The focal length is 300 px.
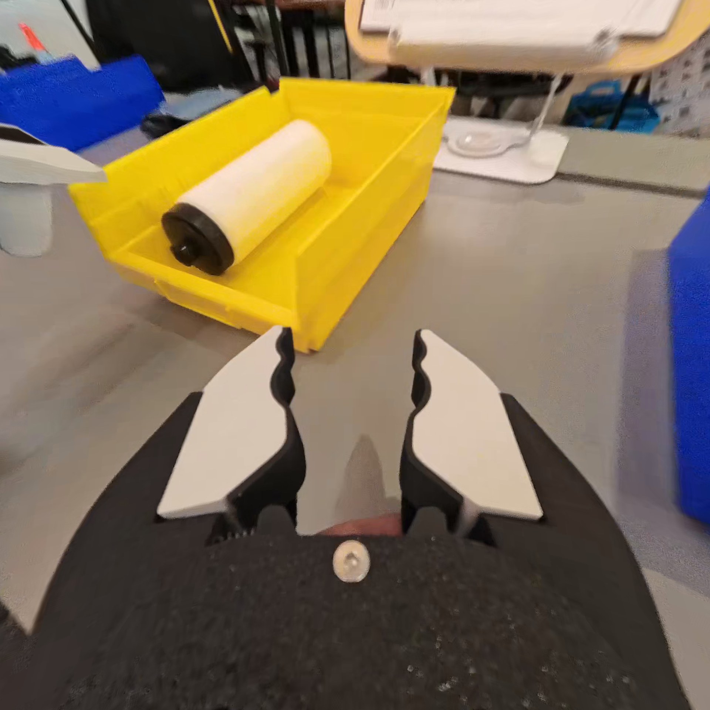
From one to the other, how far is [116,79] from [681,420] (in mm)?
942

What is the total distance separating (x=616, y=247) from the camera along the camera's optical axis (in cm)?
29.6

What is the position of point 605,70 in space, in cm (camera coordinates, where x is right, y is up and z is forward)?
(23.0, 26.2, 27.4)

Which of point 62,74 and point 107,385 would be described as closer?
point 107,385

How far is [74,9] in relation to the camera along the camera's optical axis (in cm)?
244.2

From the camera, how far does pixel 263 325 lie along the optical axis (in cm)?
21.5

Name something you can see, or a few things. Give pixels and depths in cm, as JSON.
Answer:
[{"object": "yellow bin", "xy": [384, 180], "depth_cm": 22.1}, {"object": "bottle", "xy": [261, 184], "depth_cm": 29.1}]

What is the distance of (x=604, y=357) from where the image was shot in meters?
0.224

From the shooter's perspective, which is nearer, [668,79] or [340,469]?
[340,469]

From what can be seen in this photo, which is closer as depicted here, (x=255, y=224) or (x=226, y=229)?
(x=226, y=229)

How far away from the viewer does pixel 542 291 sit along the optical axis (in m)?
0.268

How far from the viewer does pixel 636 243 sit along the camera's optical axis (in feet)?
0.969

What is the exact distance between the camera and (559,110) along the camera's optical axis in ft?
7.202

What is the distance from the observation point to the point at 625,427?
192 mm

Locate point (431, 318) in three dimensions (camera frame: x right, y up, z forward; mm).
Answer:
(66, 32, 258)

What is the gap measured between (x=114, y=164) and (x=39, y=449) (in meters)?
0.225

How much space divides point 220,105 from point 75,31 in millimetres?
4598

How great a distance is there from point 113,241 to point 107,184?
1.72 inches
